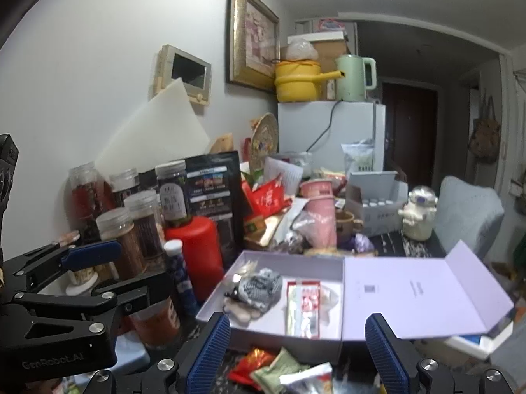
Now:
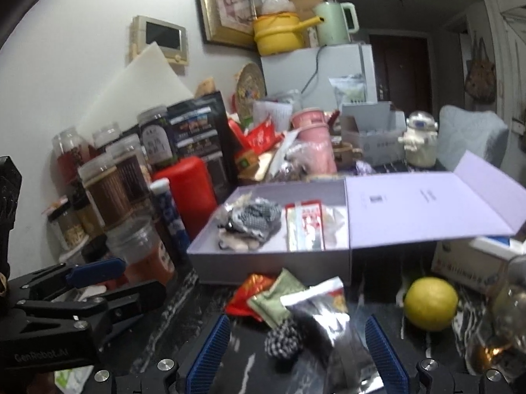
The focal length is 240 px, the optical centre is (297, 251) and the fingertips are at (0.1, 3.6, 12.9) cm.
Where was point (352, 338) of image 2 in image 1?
out of view
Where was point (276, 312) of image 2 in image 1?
[274, 385]
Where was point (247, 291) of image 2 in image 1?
[249, 363]
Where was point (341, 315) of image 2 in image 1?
out of view
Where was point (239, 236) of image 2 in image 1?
[242, 306]
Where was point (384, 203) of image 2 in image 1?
[377, 294]
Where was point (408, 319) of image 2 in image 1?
out of view
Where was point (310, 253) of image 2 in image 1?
[307, 339]
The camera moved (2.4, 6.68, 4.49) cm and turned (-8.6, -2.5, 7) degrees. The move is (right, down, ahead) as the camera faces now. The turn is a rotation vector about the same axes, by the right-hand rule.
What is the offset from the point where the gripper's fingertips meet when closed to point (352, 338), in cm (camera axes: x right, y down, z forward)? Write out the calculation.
Same point in image 1: out of view, so can't triangulate
Estimated depth: about 20.0 cm
Right of the camera: about 4.8 cm
Down from the camera: about 7.7 cm
From the fingertips = (right, down, depth) - fingertips = (4.8, 7.7, 20.0) - (0.1, 3.6, 12.9) = (4.7, 4.1, 7.1) cm
Would the fingertips close on that exact spot? no
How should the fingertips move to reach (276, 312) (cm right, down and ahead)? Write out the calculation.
Same point in image 1: (274, 385)
Lens distortion: too large to triangulate
Estimated depth: about 25.9 cm
Right of the camera = (x - centre x) * depth / focal length = (276 - 297) * 25.9 / 240 = -2.3 cm
Down from the camera = (y - centre y) * depth / focal length = (312 - 251) * 25.9 / 240 = 6.6 cm
From the fingertips = (right, down, depth) - fingertips = (-2.3, 6.6, 25.9) - (0.1, 3.6, 12.9) = (-2.4, 3.0, 13.0) cm
Would the fingertips close on that exact spot? no
